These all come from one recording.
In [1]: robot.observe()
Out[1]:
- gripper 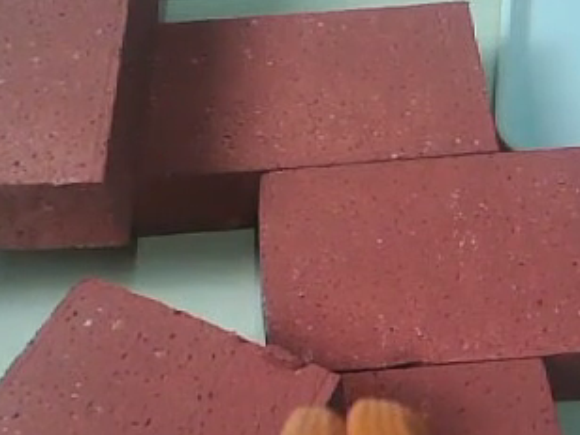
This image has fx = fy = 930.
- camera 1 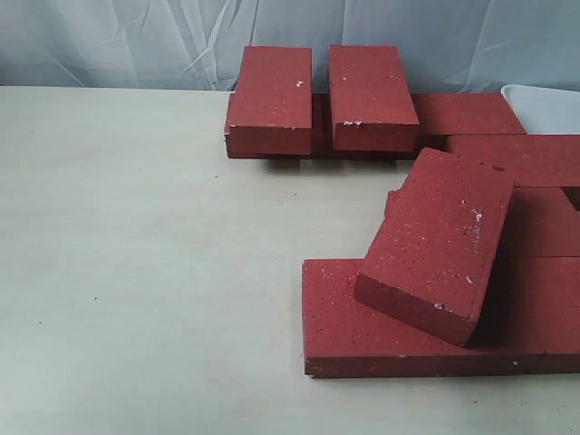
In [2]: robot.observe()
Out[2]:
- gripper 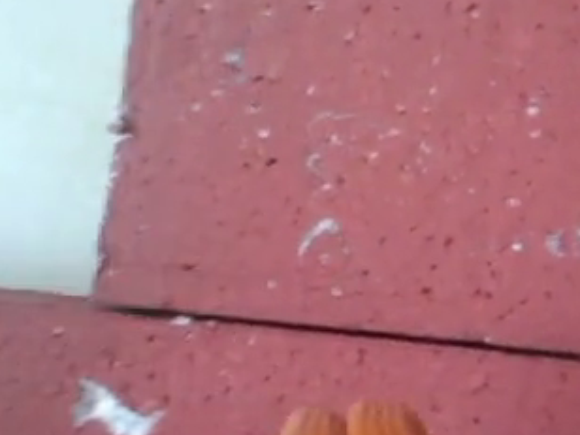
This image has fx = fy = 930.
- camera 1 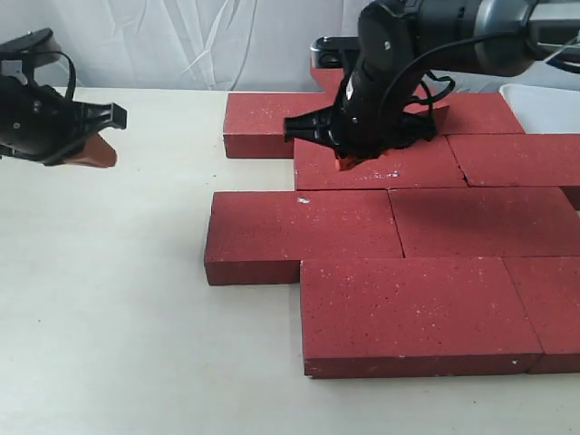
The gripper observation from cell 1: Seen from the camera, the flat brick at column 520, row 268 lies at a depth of 16.8 in.
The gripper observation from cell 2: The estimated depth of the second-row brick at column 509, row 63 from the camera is 7.3 in.
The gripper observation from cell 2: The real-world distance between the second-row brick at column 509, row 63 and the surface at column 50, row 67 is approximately 4.8 in.
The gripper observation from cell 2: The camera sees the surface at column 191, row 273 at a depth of 7.5 in.
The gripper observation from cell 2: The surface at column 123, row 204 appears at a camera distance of 7.6 in.
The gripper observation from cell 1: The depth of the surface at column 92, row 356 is 14.4 in.
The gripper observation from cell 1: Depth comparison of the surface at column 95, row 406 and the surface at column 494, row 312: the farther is the surface at column 494, row 312.
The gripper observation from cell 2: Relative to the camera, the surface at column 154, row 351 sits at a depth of 7.4 in.
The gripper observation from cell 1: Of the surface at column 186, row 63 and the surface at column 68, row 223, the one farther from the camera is the surface at column 186, row 63.
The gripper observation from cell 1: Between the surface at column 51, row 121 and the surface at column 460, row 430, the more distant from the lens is the surface at column 51, row 121.
